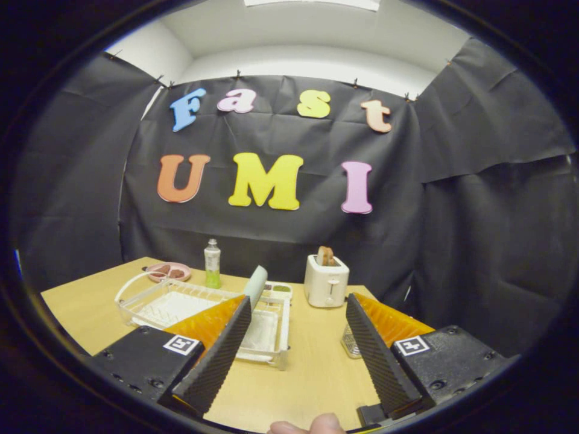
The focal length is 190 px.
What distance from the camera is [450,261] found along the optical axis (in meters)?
0.63

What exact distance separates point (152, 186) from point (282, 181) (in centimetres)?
76.1

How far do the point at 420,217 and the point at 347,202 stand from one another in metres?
0.45

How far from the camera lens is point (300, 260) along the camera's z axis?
0.92m

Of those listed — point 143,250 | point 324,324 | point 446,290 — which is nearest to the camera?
point 324,324

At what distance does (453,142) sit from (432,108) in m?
0.34

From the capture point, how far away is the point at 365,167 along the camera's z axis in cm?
92.7

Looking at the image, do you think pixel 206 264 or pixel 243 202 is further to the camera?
pixel 243 202

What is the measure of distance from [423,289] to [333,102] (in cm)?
129.9

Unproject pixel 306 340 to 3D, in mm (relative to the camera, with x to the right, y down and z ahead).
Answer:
(36, 352, 388)

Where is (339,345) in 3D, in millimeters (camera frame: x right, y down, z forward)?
(116, 363, 366)

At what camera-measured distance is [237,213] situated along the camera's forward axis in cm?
91.7

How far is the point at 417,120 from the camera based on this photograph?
894 mm

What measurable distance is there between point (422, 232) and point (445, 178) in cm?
37.1

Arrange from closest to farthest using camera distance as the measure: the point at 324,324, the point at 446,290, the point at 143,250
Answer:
the point at 324,324, the point at 446,290, the point at 143,250

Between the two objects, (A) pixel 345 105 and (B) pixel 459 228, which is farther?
(A) pixel 345 105

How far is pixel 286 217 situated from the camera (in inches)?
36.32

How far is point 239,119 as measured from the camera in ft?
3.00

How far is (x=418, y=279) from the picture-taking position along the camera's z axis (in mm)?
845

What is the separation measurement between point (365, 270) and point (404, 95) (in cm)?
137.4

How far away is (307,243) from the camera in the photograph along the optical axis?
91.9cm

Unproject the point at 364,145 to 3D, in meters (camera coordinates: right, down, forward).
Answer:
(0.402, -0.452, 0.938)

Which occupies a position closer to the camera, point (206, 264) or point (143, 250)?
point (206, 264)
